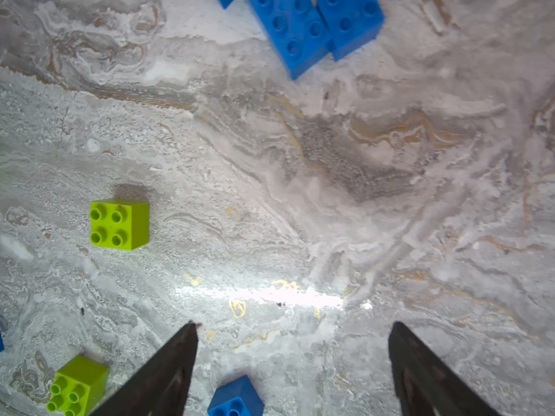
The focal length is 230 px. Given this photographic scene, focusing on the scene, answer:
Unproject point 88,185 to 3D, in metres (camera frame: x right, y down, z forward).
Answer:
(-0.154, -0.017, 0.199)

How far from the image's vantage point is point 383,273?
0.17 metres

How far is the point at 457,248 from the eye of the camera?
6.51 inches

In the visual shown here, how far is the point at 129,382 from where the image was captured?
7.1cm

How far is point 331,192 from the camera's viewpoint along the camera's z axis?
17.3 centimetres

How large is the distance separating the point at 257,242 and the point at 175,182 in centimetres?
7.8

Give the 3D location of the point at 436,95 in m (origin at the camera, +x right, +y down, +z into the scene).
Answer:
(0.110, -0.072, 0.154)

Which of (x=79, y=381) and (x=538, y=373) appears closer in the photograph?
(x=538, y=373)

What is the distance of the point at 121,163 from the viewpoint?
0.632 feet

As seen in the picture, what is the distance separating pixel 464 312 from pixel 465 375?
0.05 m

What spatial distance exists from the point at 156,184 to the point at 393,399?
0.823 ft

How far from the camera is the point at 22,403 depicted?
24.0 cm

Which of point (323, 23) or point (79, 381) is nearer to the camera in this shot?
point (323, 23)

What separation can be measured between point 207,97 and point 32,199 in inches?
6.81

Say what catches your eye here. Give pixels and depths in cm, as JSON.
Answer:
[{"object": "small blue brick", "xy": [235, 399], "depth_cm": 18.5}]

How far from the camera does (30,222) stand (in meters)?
0.21

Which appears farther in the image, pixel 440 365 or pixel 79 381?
pixel 79 381

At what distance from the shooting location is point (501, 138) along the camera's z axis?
0.498 ft
